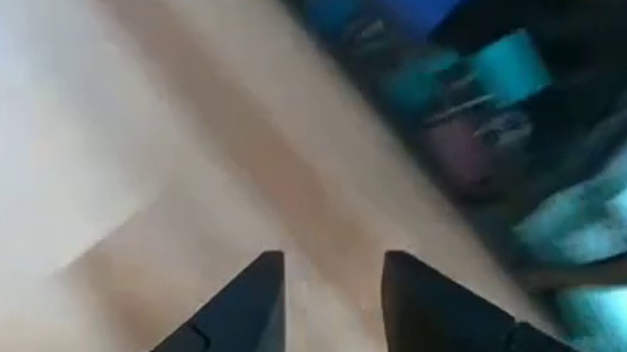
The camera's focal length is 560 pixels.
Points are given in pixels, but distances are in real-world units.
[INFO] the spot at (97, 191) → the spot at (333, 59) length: 61 millimetres.
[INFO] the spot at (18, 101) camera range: 118 millimetres.
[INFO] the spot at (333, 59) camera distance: 132 millimetres.
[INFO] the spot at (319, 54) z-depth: 132 millimetres.
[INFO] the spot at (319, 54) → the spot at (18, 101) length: 68 millimetres.
